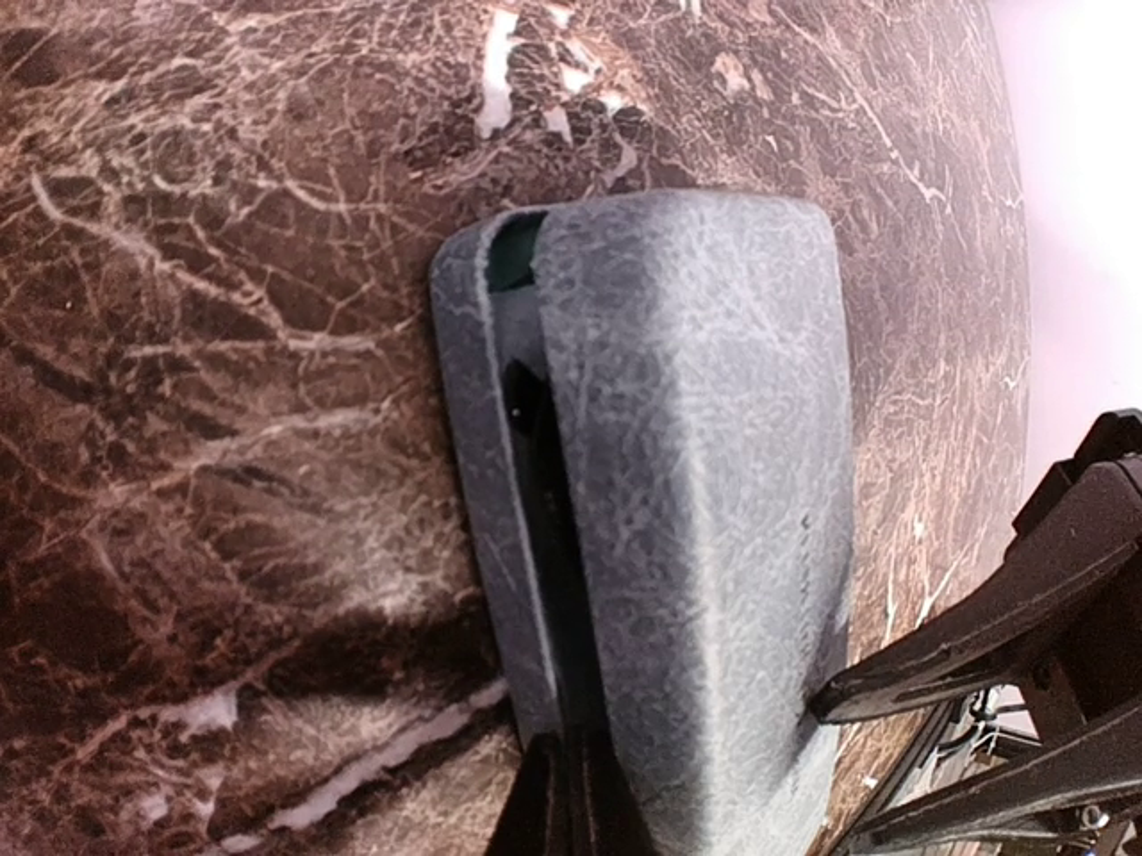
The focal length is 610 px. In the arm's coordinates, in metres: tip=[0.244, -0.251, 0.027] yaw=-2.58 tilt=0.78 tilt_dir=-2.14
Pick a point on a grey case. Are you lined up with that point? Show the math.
Grey case: at (680, 320)
Going straight down, the gripper lands at: (570, 754)
Gap right in the image: about -0.010 m (measured parallel to the ground, though from here the point appears right of the landing spot)
Gap up in the image: about 0.067 m
Image right, in the arm's axes = (cos(yaw), sin(yaw)) = (cos(-2.58), sin(-2.58)) = (-0.846, -0.533)
Image up, in the arm's axes = (-sin(yaw), cos(yaw)) = (0.533, -0.846)
Move = gap right * image right + gap up * image up = -0.010 * (-0.846, -0.533) + 0.067 * (0.533, -0.846) = (0.044, -0.051) m
Goal = tip + move = (0.244, -0.251) + (0.044, -0.051) = (0.288, -0.302) m
Length of the move = sqrt(0.044^2 + (-0.051)^2) = 0.067 m
Lined up (within 0.02 m)? 0.067 >= 0.02, so no
